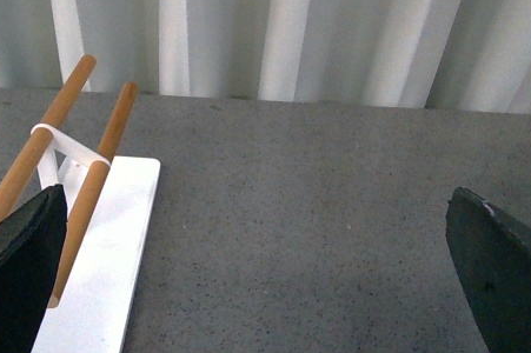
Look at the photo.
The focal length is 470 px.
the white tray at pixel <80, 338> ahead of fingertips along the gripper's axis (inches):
6
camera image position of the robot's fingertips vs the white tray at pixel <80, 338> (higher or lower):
higher
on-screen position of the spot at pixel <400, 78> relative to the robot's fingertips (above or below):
above
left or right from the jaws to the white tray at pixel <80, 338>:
left
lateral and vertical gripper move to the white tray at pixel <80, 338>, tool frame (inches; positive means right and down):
(-4, 10)
